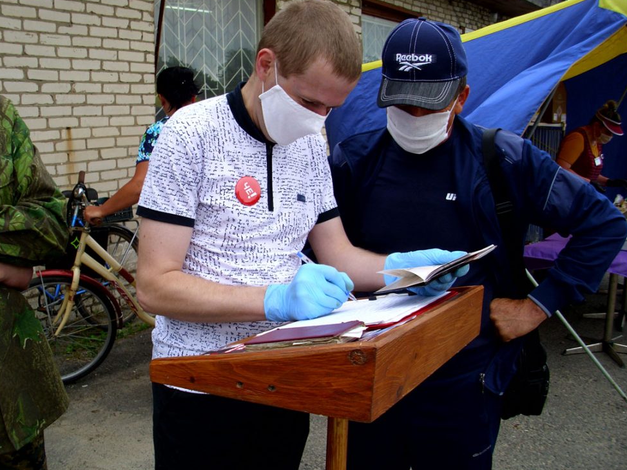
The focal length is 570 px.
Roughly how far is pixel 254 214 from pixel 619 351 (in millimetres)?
4241

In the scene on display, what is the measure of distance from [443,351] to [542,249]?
11.4ft

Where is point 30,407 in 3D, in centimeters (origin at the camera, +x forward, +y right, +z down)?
(155, -77, 47)

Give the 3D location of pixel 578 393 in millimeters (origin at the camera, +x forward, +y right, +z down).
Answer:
(3887, 1805, 1083)

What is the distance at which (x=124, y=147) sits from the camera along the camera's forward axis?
4.90 metres

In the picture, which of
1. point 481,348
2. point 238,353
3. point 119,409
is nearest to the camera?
point 238,353

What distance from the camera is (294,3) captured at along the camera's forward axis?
4.53 ft

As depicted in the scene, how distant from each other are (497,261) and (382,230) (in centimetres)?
37

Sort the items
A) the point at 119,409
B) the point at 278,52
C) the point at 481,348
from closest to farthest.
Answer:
the point at 278,52, the point at 481,348, the point at 119,409

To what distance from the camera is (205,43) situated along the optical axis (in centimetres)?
553

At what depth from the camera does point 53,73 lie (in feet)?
14.3

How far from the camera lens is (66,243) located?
65.8 inches

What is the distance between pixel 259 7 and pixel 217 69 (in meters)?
0.90

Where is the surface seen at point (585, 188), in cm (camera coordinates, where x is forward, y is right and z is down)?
(177, 84, -14)

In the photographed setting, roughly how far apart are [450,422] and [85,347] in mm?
3246

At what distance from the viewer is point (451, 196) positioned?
69.0 inches

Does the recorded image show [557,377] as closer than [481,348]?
No

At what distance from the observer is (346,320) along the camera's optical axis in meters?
1.08

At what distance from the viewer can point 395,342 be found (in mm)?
888

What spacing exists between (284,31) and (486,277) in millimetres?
989

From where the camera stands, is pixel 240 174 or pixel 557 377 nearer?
pixel 240 174

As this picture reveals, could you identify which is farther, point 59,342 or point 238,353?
point 59,342

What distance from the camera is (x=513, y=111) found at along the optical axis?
325 centimetres
